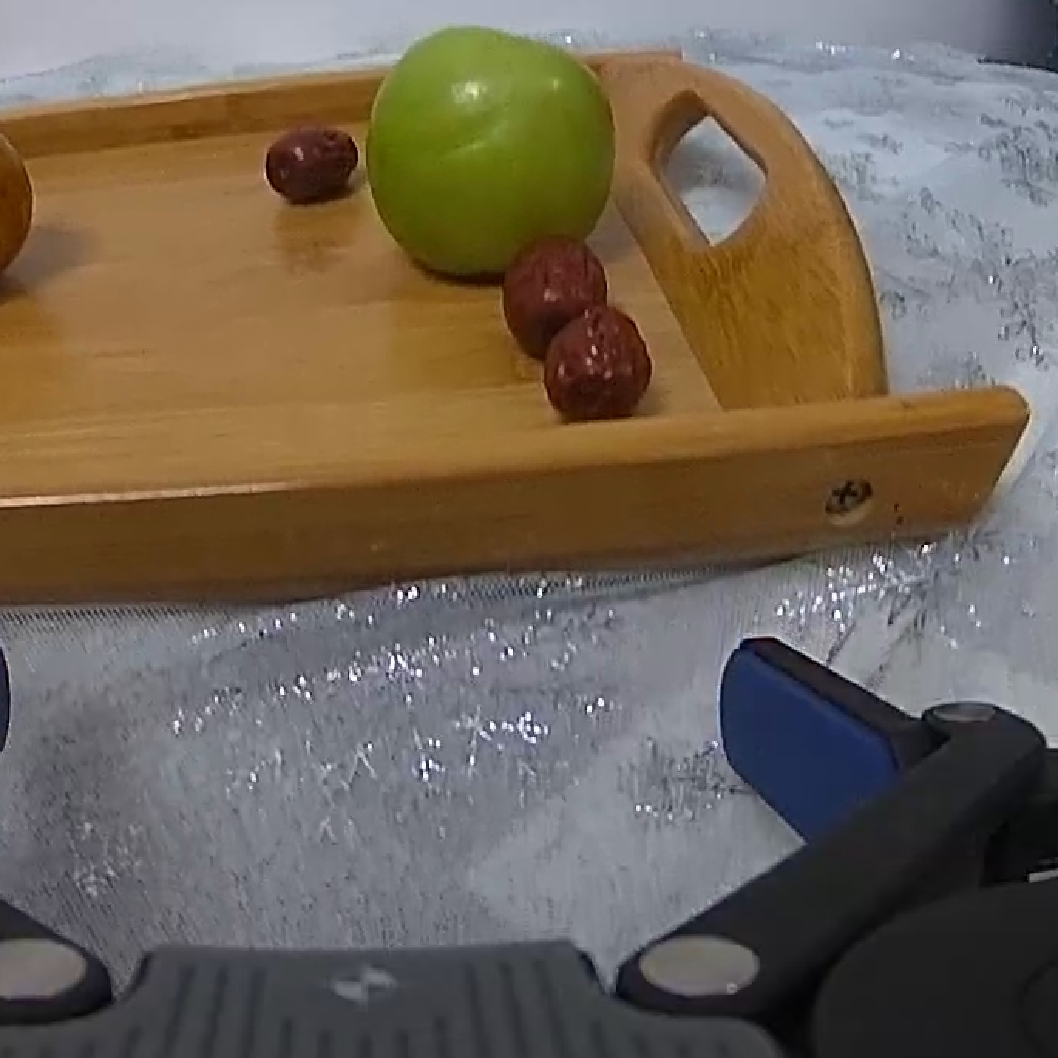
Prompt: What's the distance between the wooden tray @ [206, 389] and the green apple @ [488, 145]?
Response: 8.0cm

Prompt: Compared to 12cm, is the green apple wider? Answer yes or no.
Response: No

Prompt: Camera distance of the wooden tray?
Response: 23.8cm

